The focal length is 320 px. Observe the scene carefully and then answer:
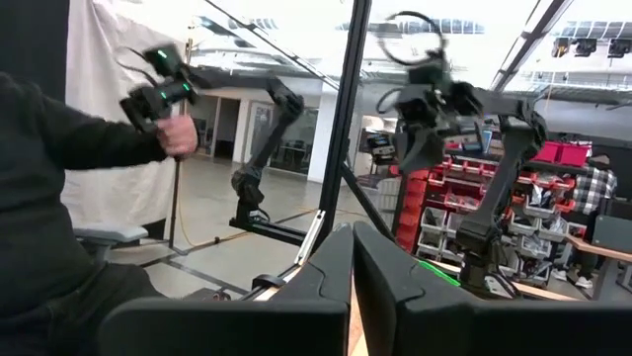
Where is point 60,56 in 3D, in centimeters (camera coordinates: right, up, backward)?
(-133.0, 63.0, -164.7)

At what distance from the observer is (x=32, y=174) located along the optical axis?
1.766 feet

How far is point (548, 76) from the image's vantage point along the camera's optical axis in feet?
11.75

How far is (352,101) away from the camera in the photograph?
767 mm

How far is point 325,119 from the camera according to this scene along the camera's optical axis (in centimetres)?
450.6

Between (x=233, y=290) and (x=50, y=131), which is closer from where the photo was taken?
(x=50, y=131)

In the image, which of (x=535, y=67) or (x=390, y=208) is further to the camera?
(x=535, y=67)

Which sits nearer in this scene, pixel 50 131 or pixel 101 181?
pixel 50 131

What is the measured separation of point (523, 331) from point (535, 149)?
813 mm

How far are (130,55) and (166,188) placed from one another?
0.96m

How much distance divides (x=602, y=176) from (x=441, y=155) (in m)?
2.07

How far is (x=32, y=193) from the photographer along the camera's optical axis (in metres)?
0.54

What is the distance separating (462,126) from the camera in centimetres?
46.6

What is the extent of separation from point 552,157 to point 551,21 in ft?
3.95

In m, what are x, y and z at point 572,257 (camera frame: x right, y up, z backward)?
(1.714, -0.530, -2.137)

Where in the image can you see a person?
(35, 203)

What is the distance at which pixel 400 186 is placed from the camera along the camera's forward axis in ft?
8.55

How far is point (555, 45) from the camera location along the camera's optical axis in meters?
3.43
